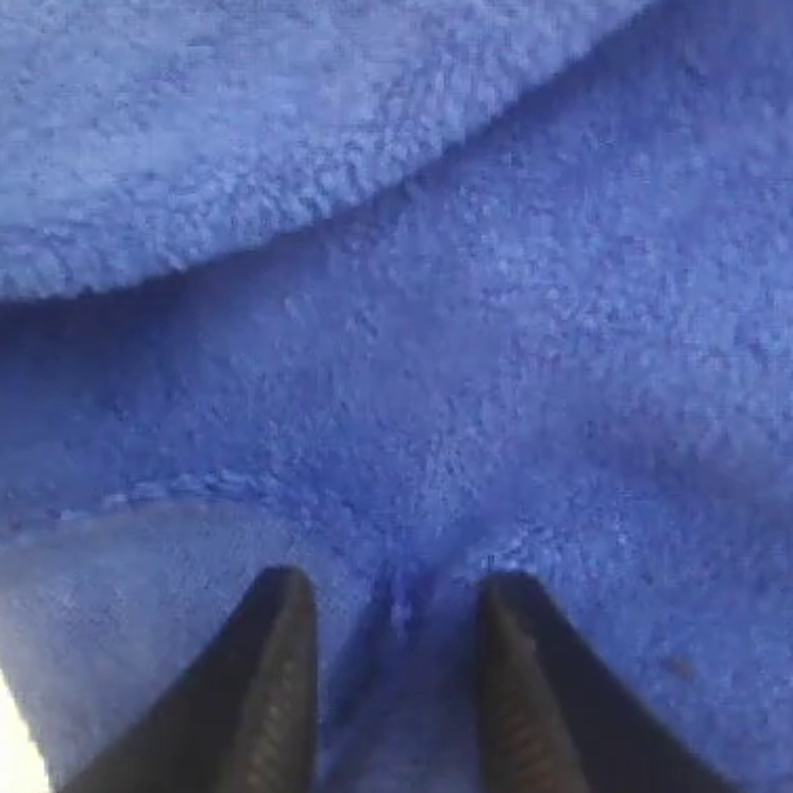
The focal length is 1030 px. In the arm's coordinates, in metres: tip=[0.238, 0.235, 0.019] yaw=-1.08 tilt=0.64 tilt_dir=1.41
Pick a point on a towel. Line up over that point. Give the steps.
Towel: pixel (566, 234)
Going straight down, the gripper lands at: (390, 651)
Offset right in the image ≈ 0.020 m
Offset up in the image ≈ 0.048 m
Image right, in the arm's axes = (cos(yaw), sin(yaw)) = (cos(-1.08), sin(-1.08)) = (0.471, -0.882)
Image up, in the arm's axes = (-sin(yaw), cos(yaw)) = (0.882, 0.471)
Move = offset right × image right + offset up × image up = 0.020 × (0.471, -0.882) + 0.048 × (0.882, 0.471) = (0.052, 0.005) m
Goal = tip + move = (0.238, 0.235) + (0.052, 0.005) = (0.290, 0.240) m
Distance to move = √(0.052² + 0.005²) = 0.052 m
Lined up before moving (within 0.02 m)? 0.052 ≥ 0.02, so no
